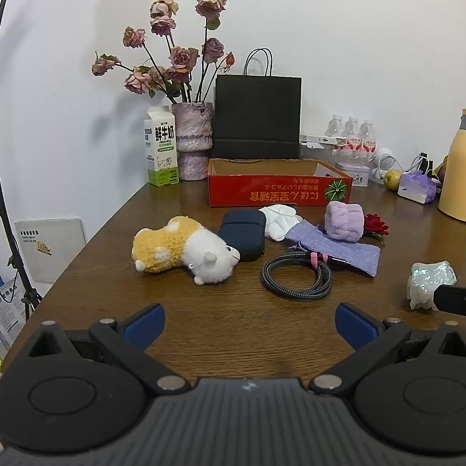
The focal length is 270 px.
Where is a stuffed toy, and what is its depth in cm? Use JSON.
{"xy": [180, 243], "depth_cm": 33.3}
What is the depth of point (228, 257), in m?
0.33
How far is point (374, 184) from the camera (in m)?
0.85
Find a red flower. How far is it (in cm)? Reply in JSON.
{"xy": [372, 224], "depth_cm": 44.7}
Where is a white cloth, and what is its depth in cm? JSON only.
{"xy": [280, 217], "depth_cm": 46.6}
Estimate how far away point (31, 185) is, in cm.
85.0
